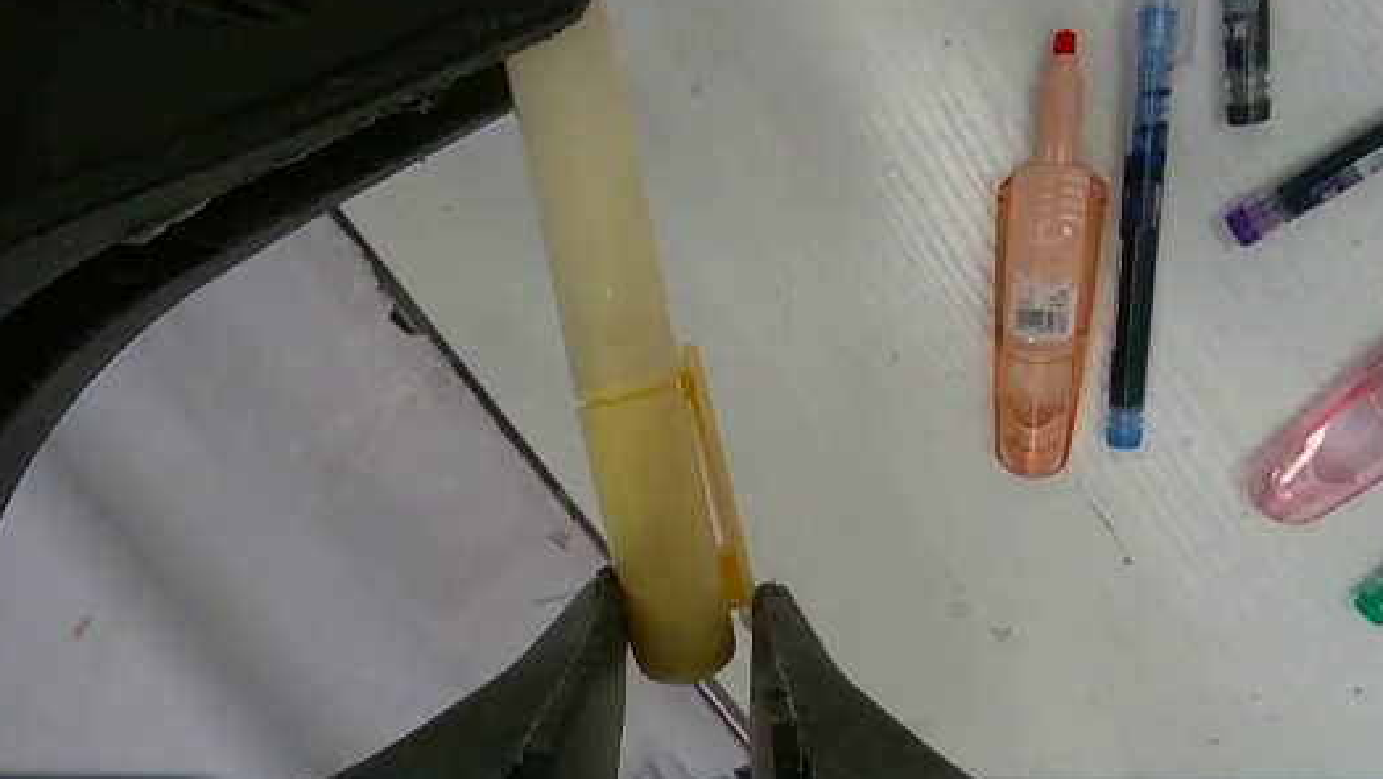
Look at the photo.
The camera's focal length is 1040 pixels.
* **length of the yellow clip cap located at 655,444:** 3.9 cm.
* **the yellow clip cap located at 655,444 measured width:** 1.7 cm.
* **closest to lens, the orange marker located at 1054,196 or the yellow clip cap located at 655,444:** The yellow clip cap.
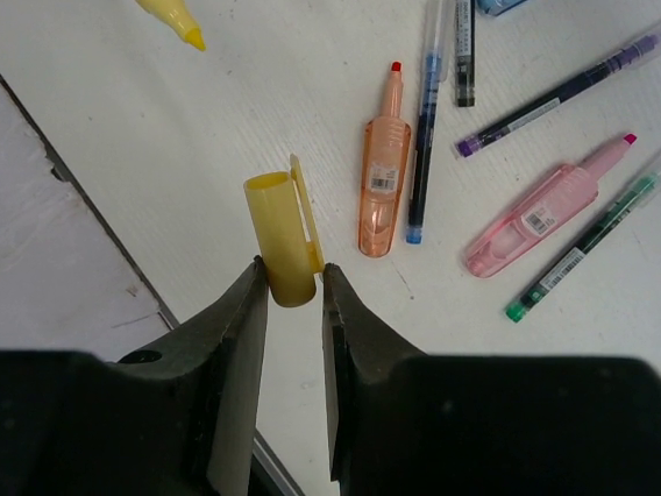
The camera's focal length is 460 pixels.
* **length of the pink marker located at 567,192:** 11.7 cm.
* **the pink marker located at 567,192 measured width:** 2.6 cm.
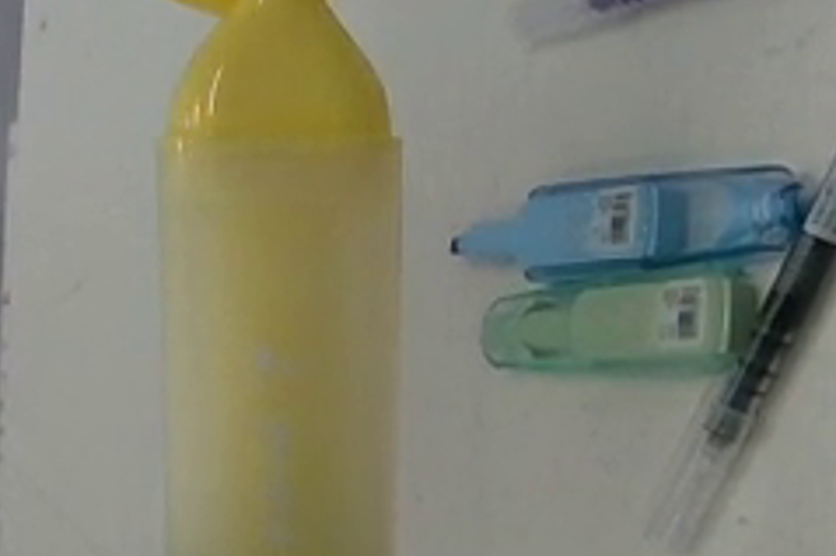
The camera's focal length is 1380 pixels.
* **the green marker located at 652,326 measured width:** 2.2 cm.
